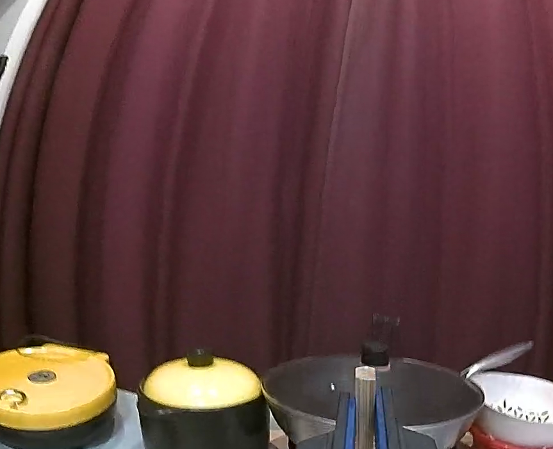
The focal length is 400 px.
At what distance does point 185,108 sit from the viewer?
968 millimetres

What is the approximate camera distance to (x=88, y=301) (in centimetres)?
93.1

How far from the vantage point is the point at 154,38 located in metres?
0.958

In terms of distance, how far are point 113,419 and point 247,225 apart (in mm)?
519

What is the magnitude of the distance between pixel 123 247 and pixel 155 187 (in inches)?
6.46

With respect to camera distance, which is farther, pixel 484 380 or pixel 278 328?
pixel 278 328

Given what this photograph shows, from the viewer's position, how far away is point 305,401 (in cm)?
45.4

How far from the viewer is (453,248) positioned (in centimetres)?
86.3

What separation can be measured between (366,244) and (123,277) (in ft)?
1.928

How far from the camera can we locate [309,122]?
924 mm

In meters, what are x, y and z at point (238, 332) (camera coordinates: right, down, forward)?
(-0.095, 0.253, 0.915)

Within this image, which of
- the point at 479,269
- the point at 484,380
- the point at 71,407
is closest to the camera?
the point at 71,407

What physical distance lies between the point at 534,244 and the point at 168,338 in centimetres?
96.1

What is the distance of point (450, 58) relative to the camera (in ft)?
2.957

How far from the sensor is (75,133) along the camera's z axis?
0.959 metres

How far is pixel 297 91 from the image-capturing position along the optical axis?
0.943 meters

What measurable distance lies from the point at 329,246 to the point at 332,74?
0.416 meters

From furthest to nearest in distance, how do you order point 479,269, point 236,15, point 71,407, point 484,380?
point 236,15 → point 479,269 → point 484,380 → point 71,407

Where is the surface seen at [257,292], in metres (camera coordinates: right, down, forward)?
(-0.045, 0.157, 0.915)

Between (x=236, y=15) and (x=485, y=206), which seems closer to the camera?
(x=485, y=206)

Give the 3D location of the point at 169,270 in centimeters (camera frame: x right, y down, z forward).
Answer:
(-26.6, 10.3, 94.2)

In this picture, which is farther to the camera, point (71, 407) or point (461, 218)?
point (461, 218)

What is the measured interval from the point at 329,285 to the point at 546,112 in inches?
29.73
